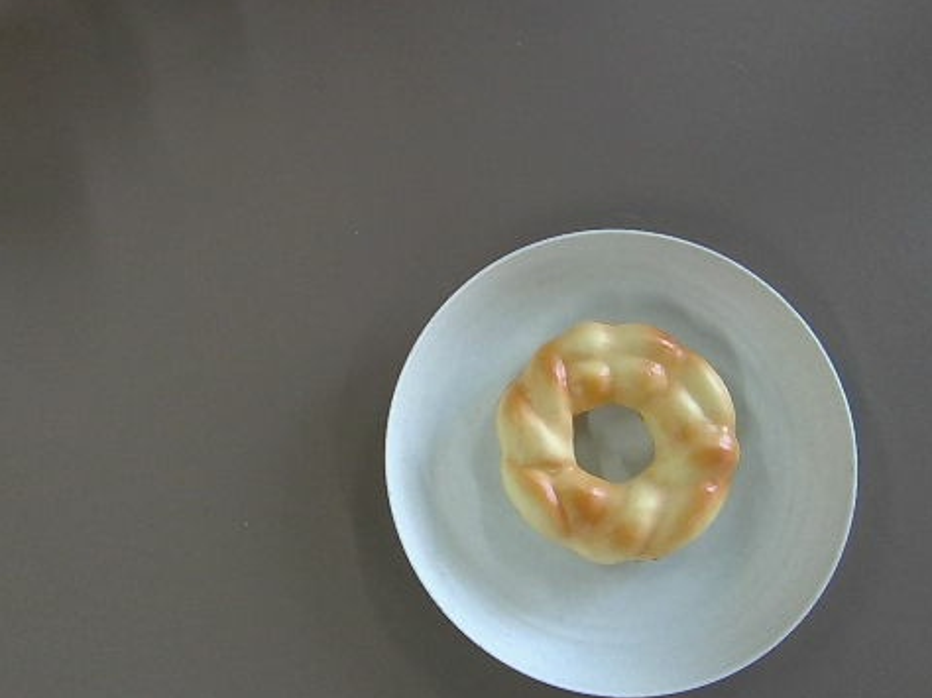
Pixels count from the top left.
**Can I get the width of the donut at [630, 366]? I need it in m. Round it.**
0.10 metres

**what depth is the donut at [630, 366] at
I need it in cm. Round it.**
40 centimetres

